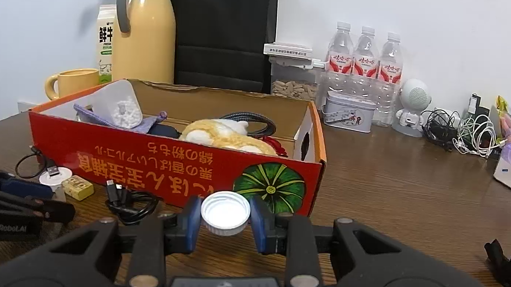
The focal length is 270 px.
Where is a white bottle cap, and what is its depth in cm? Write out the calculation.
Pixel: (225, 212)
Endpoints: (223, 191), (227, 236)
Size in the image = √((227 - 223)² + (236 - 191)²) = 45 px
Physical size ≈ 2.3 cm
Distance from the camera = focal length × physical size / size in the image = 270 × 2.3 / 45 = 13.8 cm
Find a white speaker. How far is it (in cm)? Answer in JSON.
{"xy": [412, 111], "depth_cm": 53.6}
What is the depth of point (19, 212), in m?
0.125
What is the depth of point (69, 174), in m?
0.264
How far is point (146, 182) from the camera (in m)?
0.247
